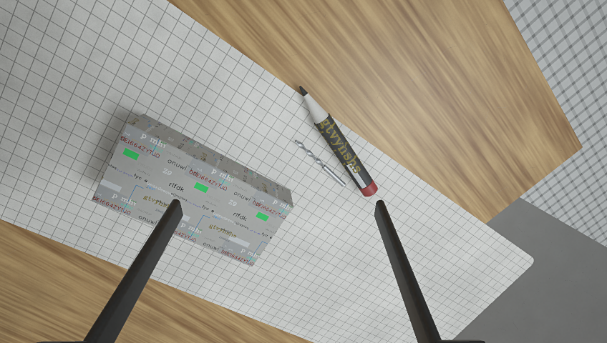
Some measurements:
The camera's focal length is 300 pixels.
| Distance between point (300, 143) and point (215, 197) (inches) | 3.6 |
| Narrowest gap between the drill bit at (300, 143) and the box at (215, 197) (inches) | 1.5 |
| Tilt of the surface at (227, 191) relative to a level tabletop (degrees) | 0 |
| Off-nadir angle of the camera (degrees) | 23 |
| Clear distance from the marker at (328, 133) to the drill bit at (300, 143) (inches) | 0.3 |
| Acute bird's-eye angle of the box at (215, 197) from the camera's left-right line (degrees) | 33 |
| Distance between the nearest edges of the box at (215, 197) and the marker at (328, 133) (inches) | 2.3 |
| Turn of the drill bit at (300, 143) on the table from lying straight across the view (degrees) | 45 |
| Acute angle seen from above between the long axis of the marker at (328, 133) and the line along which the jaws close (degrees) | 55 |
